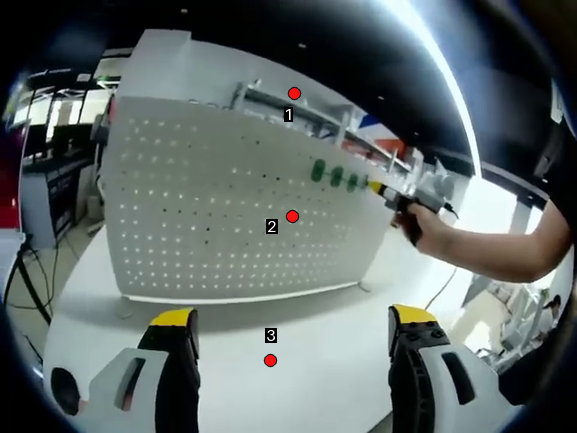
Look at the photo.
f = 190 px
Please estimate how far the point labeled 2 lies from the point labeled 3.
That's roughly 27.7 cm.
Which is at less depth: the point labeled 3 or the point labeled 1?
The point labeled 3 sits closer.
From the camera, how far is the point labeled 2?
The depth is 36.9 cm.
